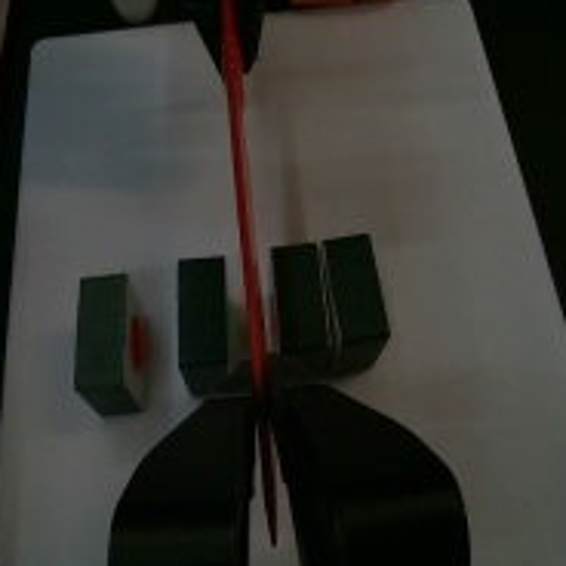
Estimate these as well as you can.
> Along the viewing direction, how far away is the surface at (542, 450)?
Around 8.5 inches.
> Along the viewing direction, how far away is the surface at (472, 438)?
Around 8.5 inches.
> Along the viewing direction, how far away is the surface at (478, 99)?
Around 11.0 inches.
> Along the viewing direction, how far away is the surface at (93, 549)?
Around 7.6 inches.
